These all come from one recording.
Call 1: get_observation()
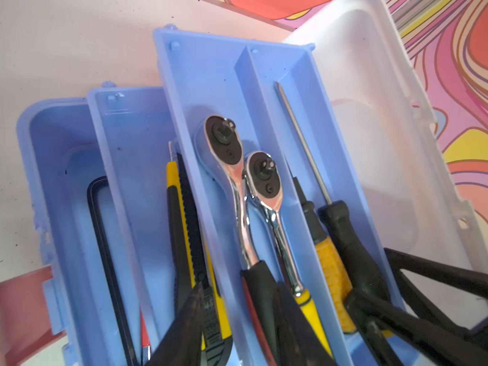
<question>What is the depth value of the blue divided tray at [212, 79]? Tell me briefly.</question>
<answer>About 5.5in from the camera.</answer>
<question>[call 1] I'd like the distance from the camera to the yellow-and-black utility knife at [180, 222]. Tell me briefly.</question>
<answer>The depth is 5.2in.</answer>
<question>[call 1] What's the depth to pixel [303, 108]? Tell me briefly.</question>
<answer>That's 6.9in.</answer>
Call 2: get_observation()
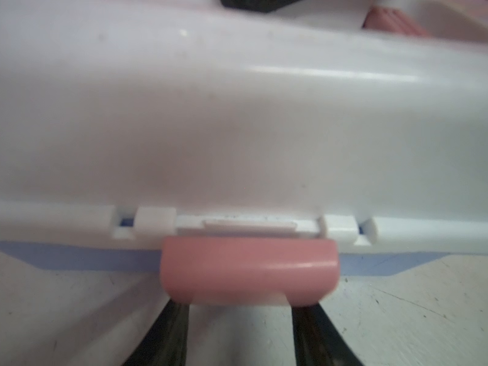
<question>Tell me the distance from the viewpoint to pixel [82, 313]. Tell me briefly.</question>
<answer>Estimated at 4.4in.</answer>
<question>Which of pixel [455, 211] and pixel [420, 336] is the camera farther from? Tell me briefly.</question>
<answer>Pixel [420, 336] sits farther back.</answer>
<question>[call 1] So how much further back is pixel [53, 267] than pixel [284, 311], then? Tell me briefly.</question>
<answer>Around 2.1in deeper.</answer>
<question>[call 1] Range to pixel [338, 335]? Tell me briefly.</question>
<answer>It's about 4.7in away.</answer>
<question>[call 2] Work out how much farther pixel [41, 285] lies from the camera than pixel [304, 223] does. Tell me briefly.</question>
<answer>Close to 1.9in.</answer>
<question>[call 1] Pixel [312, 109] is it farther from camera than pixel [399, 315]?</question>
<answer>yes</answer>
